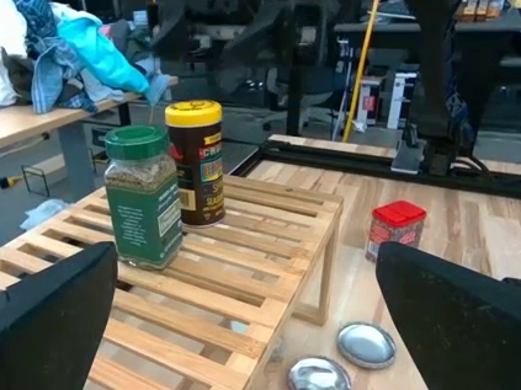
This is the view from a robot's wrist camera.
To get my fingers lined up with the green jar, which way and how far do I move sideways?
5.9 centimetres to the left
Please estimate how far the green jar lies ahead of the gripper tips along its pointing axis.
17.2 centimetres
